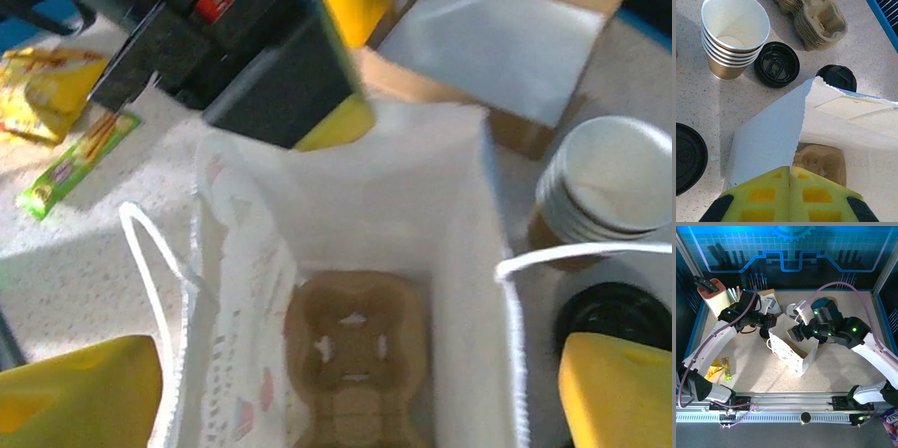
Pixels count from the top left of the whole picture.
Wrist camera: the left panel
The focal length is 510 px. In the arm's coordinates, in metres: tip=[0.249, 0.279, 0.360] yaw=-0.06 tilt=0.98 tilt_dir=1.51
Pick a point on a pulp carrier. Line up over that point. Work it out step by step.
Pulp carrier: at (357, 355)
Spot straight below the gripper: (360, 439)
Error right in the picture ≈ -0.003 m
Error up in the picture ≈ 0.061 m
Picture right, in the arm's axes = (cos(yaw), sin(yaw)) = (cos(-0.06), sin(-0.06)) = (0.998, -0.060)
Picture up, in the arm's axes = (-sin(yaw), cos(yaw)) = (0.060, 0.998)
Move = error right · picture right + error up · picture up = -0.003 · (0.998, -0.060) + 0.061 · (0.060, 0.998) = (0.001, 0.061) m
Target = tip + move = (0.249, 0.279) + (0.001, 0.061) = (0.250, 0.340) m
Length of the move = √(0.001² + 0.061²) = 0.061 m
Lined up to begin with (within 0.02 m)? 0.061 ≥ 0.02, so no
